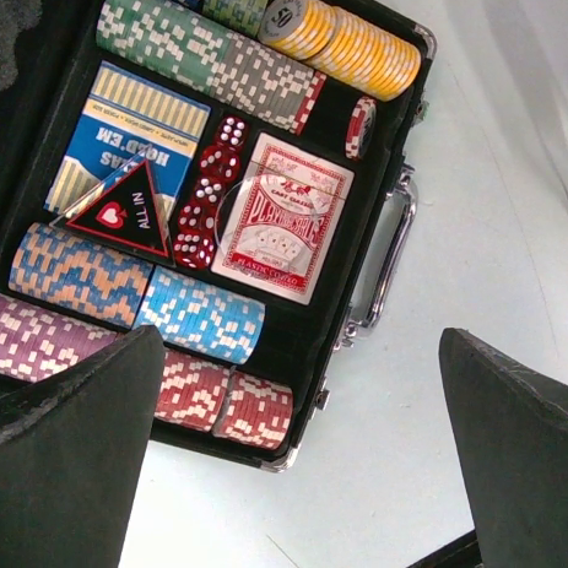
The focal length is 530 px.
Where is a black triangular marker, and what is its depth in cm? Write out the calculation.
Position in the image: (118, 218)
Edges: (76, 229), (156, 209)
Size in the image = sqrt((156 - 76)^2 + (229 - 209)^2) = 82 px
Real size ≈ 4.4 cm
Distance = focal length * real size / size in the image = 530 * 4.4 / 82 = 28.4 cm
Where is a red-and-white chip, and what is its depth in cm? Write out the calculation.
Position in the image: (194, 389)
Edges: (181, 425), (200, 360)
Size in the image = sqrt((200 - 181)^2 + (425 - 360)^2) = 68 px
Real size ≈ 3.8 cm
Distance = focal length * real size / size in the image = 530 * 3.8 / 68 = 29.6 cm
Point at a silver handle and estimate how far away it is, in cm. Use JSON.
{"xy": [356, 325], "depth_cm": 33.8}
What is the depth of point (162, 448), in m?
0.338
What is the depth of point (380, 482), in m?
0.378
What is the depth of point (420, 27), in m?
0.338
